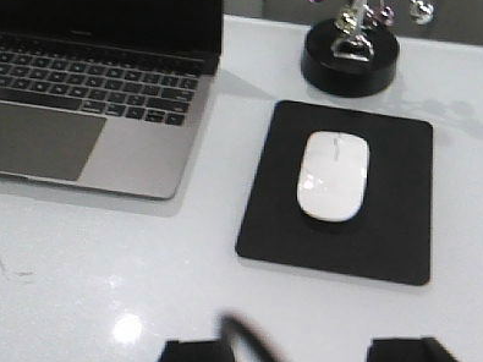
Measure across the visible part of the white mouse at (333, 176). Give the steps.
True span ≈ 5.9 cm
Edges: (300, 170), (366, 183)
Apparent span = √((366 − 300)² + (183 − 170)²) = 67 px
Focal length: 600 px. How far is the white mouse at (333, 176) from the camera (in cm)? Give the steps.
Distance = focal length × true span ÷ apparent span = 600 × 5.9 ÷ 67 = 52.8 cm
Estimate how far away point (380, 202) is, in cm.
54.5
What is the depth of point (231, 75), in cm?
64.8
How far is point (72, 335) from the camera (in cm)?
44.1
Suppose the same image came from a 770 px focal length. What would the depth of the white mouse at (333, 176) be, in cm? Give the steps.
Distance = focal length × true span ÷ apparent span = 770 × 5.9 ÷ 67 = 67.8 cm
